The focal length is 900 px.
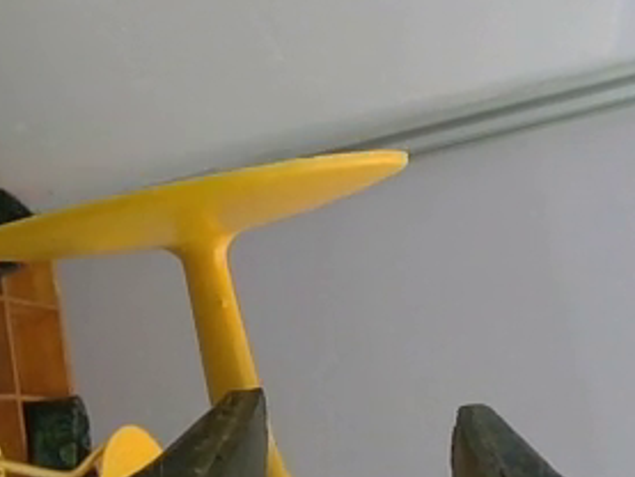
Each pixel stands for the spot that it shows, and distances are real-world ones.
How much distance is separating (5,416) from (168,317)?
0.19m

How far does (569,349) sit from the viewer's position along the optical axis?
0.77 m

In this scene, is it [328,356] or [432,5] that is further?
[328,356]

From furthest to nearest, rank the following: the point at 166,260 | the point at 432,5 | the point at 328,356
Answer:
the point at 166,260, the point at 328,356, the point at 432,5

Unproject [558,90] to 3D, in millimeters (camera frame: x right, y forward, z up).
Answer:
(212, 790, 129)

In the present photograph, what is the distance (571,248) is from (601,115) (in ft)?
0.41

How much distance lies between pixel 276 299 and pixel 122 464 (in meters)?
0.43

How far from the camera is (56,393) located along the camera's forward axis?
0.79m

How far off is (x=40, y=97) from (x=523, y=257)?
421 millimetres

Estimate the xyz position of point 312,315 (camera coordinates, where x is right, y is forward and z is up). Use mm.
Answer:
(-4, 832, -72)

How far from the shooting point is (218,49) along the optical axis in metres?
0.64

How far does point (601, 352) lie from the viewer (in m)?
0.76

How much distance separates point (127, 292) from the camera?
885mm

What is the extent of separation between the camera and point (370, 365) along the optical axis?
80.9cm

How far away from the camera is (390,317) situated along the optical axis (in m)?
0.81

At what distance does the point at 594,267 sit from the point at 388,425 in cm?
23.0

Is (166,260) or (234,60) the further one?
(166,260)

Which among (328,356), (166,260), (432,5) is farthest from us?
(166,260)

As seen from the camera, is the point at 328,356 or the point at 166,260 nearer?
the point at 328,356

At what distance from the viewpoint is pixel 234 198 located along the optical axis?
0.465ft

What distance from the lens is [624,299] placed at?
766 millimetres

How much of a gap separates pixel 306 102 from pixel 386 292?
0.19 metres

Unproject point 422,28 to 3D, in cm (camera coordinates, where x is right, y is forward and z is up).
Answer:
(7.7, 65.7, 15.0)
